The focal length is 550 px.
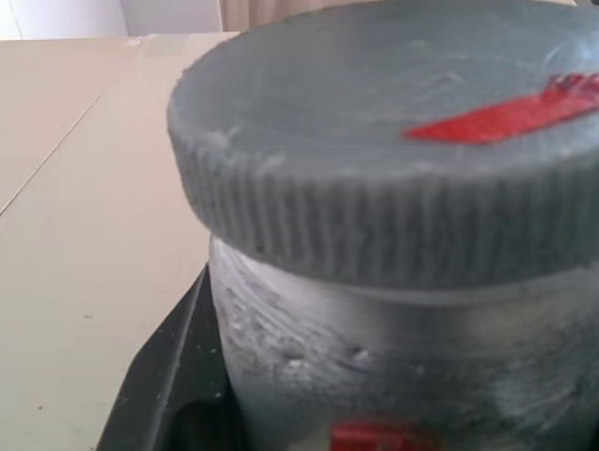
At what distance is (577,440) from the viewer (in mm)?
61

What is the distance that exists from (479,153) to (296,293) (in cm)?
2.3

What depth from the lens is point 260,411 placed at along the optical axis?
62 millimetres

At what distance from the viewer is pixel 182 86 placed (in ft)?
0.216

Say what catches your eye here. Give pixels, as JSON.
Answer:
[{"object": "jar", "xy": [420, 351]}, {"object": "lid", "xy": [434, 128]}]

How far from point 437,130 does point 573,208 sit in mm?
14

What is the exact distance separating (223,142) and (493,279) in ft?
0.098

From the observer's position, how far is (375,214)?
0.161 ft

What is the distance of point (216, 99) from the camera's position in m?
0.062

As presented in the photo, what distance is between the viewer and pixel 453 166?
0.155 ft

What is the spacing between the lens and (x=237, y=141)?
55mm

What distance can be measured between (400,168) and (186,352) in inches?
1.40

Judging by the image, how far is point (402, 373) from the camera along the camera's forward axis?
0.056 metres

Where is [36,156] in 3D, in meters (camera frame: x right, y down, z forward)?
(-0.208, -0.055, 0.436)

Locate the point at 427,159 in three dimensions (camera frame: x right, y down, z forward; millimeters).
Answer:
(12, -6, 48)
